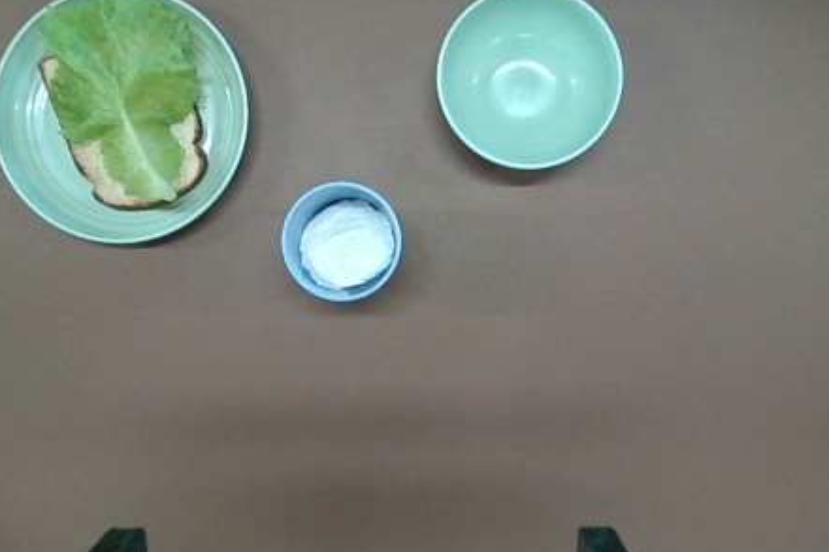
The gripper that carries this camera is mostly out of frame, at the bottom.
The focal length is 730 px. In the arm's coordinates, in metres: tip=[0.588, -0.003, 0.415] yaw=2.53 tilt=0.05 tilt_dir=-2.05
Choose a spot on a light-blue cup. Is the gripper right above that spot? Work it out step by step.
Light-blue cup: at (332, 193)
Spot straight below the gripper: (403, 325)
Gap right in the picture ≈ -0.047 m
Gap up in the picture ≈ 0.102 m
Picture right, in the arm's axes = (cos(yaw), sin(yaw)) = (cos(2.53), sin(2.53)) = (-0.819, 0.574)
Picture up, in the arm's axes = (-sin(yaw), cos(yaw)) = (-0.574, -0.819)
Move = gap right · picture right + gap up · picture up = -0.047 · (-0.819, 0.574) + 0.102 · (-0.574, -0.819) = (-0.020, -0.111) m
Goal = tip + move = (0.588, -0.003) + (-0.020, -0.111) = (0.568, -0.114) m
Length of the move = √((-0.020)² + (-0.111)²) = 0.113 m
Lined up (within 0.02 m)? 0.113 ≥ 0.02, so no
